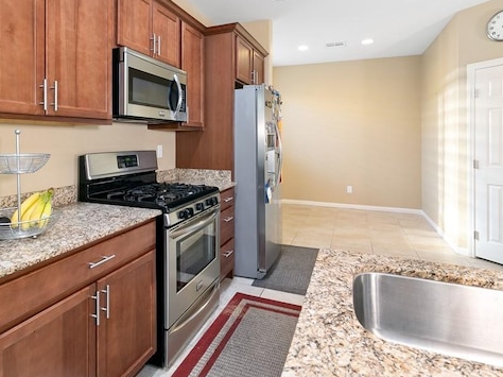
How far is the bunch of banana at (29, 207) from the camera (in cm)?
133.5
